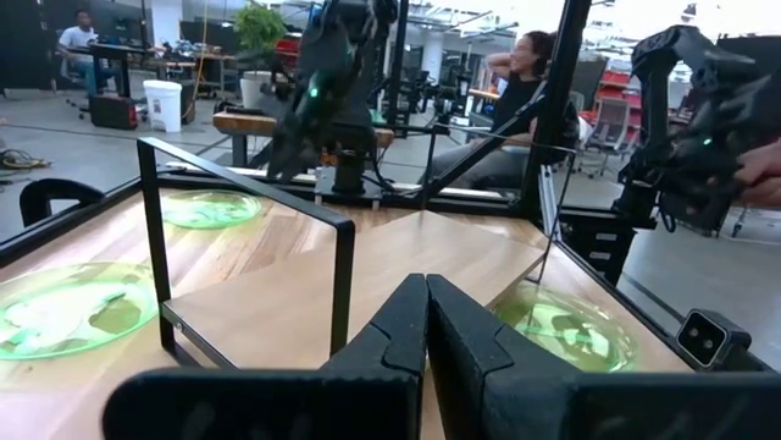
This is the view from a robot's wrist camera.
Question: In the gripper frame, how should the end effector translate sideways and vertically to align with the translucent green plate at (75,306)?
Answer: left by 32.4 centimeters, down by 15.2 centimeters

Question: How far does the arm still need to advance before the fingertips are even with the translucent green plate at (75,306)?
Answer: 23.6 centimeters

